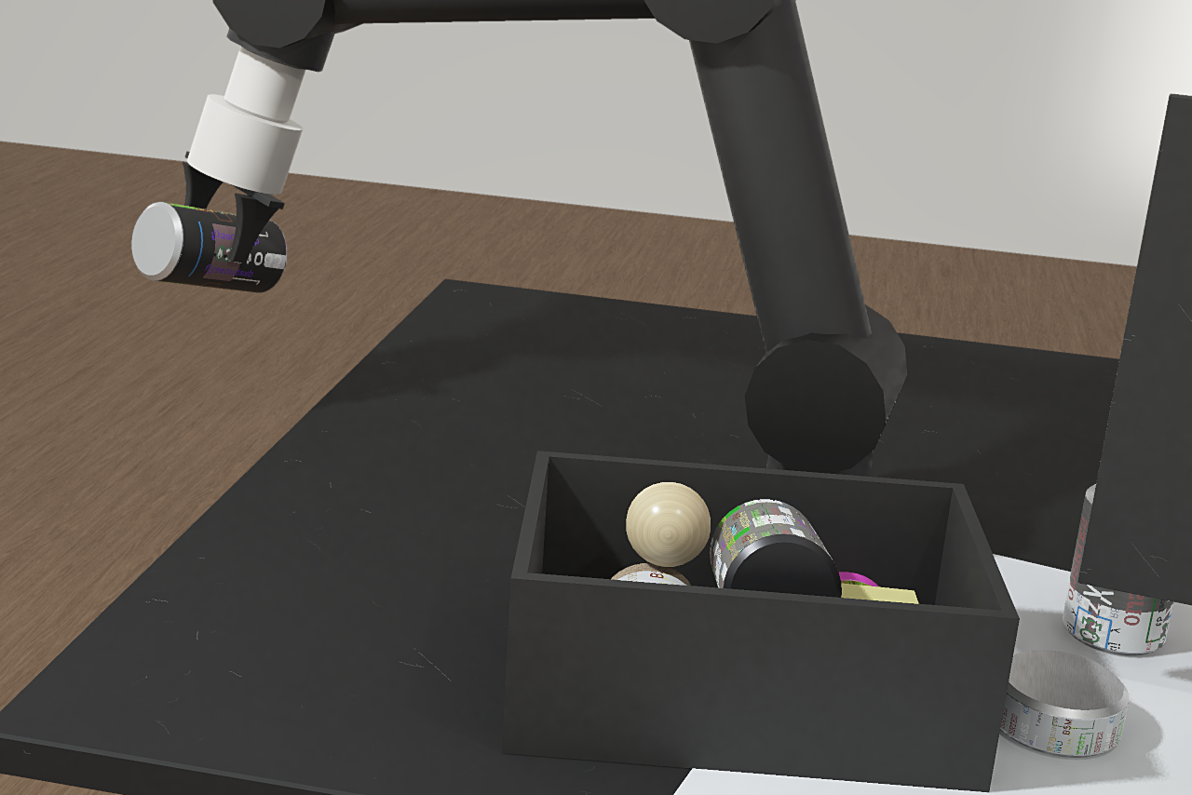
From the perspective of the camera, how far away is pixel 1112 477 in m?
1.072

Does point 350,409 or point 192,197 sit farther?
point 350,409

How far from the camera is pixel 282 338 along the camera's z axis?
4153mm

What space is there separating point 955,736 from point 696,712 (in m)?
0.158

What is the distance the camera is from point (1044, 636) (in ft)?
3.946

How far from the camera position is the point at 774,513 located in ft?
3.518

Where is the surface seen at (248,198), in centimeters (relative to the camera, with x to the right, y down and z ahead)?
(-29.0, -16.6, 137.0)

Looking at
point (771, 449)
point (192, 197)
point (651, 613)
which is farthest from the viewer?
point (192, 197)

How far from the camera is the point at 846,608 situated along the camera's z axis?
0.967 meters

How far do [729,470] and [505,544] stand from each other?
22.8cm

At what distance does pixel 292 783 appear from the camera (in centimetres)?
96.9

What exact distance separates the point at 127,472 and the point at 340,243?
1.817 m

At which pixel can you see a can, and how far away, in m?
(1063, 704), 1.043 m

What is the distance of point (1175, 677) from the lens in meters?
1.158

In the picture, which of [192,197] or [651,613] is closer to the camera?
[651,613]

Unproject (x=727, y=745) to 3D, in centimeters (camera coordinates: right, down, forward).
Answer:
(8.0, 21.2, 100.3)

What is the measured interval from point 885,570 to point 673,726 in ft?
0.798

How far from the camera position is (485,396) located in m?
1.596
